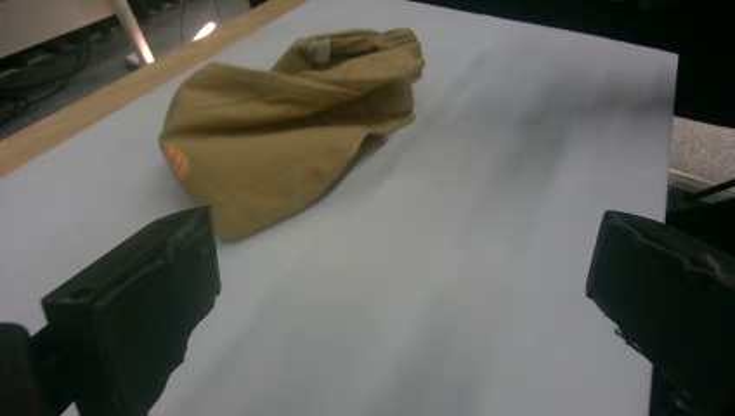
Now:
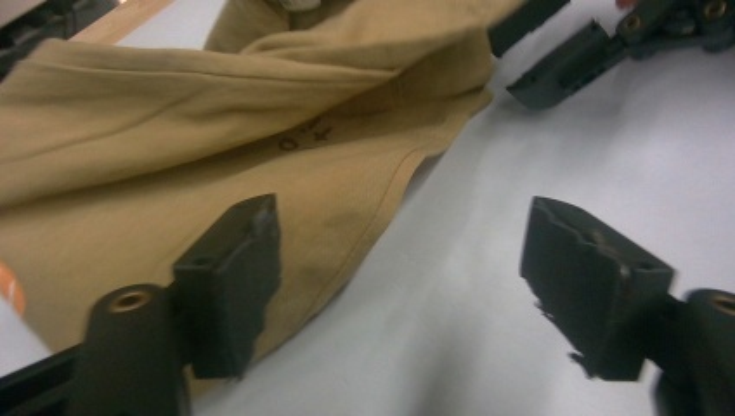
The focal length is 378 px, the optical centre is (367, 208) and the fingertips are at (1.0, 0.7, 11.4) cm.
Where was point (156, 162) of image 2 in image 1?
[250, 119]
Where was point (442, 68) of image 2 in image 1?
[388, 98]
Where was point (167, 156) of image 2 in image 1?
[255, 117]
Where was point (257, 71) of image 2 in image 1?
[302, 84]
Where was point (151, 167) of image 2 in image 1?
[247, 121]
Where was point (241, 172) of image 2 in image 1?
[282, 132]
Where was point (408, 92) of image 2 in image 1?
[370, 108]
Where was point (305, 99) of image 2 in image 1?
[320, 100]
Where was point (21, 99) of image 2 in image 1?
[196, 85]
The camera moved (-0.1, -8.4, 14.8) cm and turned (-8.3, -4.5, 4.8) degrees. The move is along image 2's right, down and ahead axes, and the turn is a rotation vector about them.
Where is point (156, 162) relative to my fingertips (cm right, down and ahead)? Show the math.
In image 1: (250, 119)
Lens distortion: small
Corrected for the turn = (250, 119) rotated by (8.3, 4.5, -4.8) degrees = (268, 71)
Disparity in x = 268 - 156 = 112 px
Pixels from centre = 268 - 367 = -99 px
Depth = (focal length * move right - pixels from centre * move ahead) / disparity = (378 * (-0.1) - (-99) * 14.8) / 112 = (-37.8 - (-1465.2)) / 112 = 1427.4 / 112 = 12.7 cm
Right of the camera = (x - centre x) * depth / focal length = (156 - 367) * 12.7 / 378 = -7.1 cm
Down from the camera = (y - centre y) * depth / focal length = (162 - 208) * 12.7 / 378 = -1.5 cm
From the fingertips = (right, down, depth) - fingertips = (-7.1, -1.5, 12.7) - (1.0, 0.7, 11.4) = (-8.1, -2.2, 1.3) cm
Between the fingers? no
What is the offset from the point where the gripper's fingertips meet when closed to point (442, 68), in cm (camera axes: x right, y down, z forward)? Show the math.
In image 1: (388, 98)
Lens distortion: small
Corrected for the turn = (388, 98) rotated by (8.3, 4.5, -4.8) degrees = (408, 32)
Disparity in y = 32 - 68 = -36 px
Pixels from centre = 32 - 208 = -176 px
Depth = (focal length * move down - pixels from centre * move ahead) / disparity = (378 * (-8.4) - (-176) * 14.8) / (-36) = (-3175.2 - (-2604.8)) / (-36) = -570.4 / (-36) = 15.8 cm
Right of the camera = (x - centre x) * depth / focal length = (442 - 367) * 15.8 / 378 = 3.1 cm
Down from the camera = (y - centre y) * depth / focal length = (68 - 208) * 15.8 / 378 = -5.9 cm
From the fingertips = (right, down, depth) - fingertips = (3.1, -5.9, 15.8) - (1.0, 0.7, 11.4) = (2.1, -6.6, 4.4) cm
Between the fingers? no
